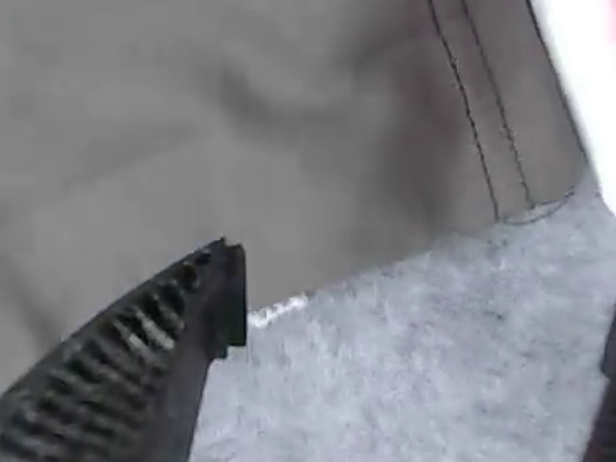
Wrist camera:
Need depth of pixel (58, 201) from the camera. 18.7 cm.
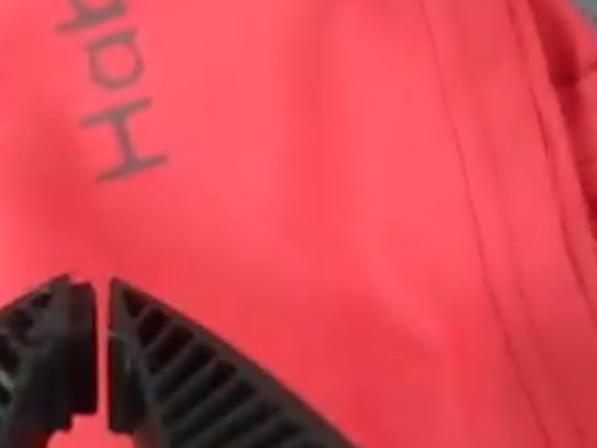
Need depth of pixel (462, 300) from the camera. 21.7 cm.
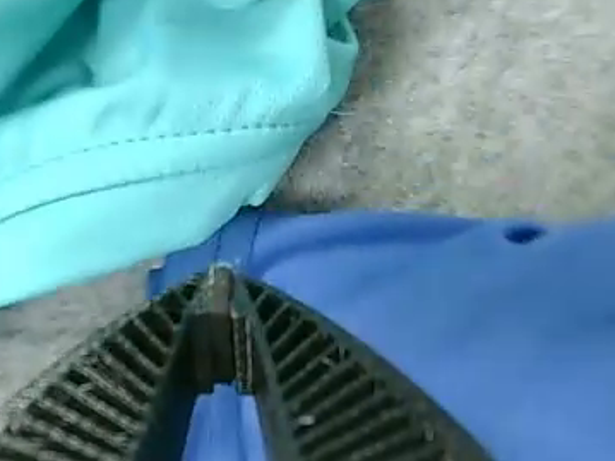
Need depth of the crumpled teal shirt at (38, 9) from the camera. 15.6 cm.
